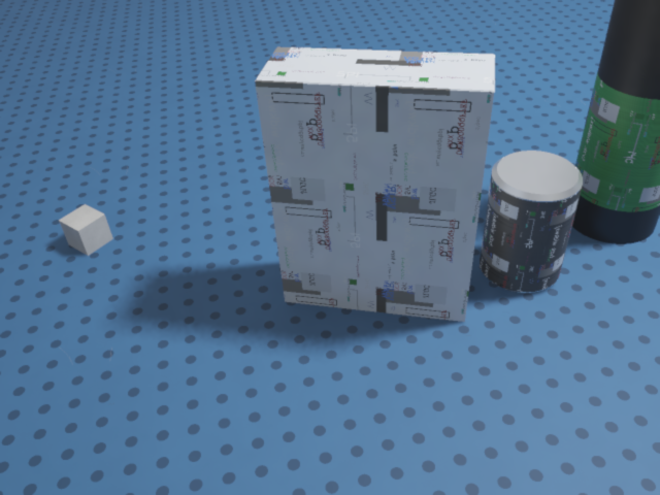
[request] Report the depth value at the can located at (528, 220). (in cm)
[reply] The can located at (528, 220) sits about 51.7 centimetres away.
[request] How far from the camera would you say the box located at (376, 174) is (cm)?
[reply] 46.9 centimetres, roughly.
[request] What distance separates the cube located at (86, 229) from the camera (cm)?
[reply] Around 63.2 centimetres.
